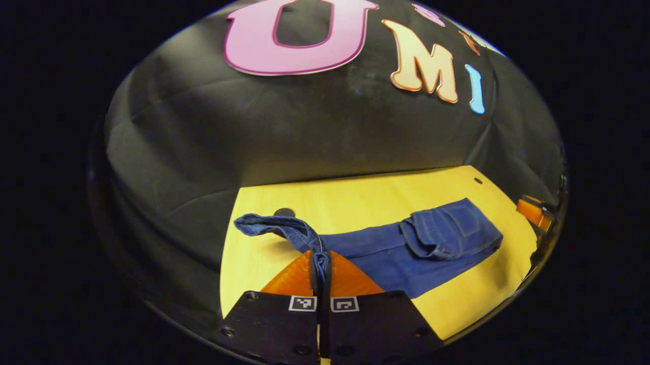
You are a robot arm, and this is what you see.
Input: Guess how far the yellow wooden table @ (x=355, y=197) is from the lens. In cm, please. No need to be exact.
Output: around 43 centimetres
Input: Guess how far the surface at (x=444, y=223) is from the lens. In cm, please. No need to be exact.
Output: around 29 centimetres
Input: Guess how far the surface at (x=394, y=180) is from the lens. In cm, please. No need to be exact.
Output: around 50 centimetres
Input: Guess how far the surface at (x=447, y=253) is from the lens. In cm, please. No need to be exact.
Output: around 22 centimetres
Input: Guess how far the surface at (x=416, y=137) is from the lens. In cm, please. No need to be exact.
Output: around 42 centimetres
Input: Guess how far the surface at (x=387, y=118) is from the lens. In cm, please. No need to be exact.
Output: around 36 centimetres
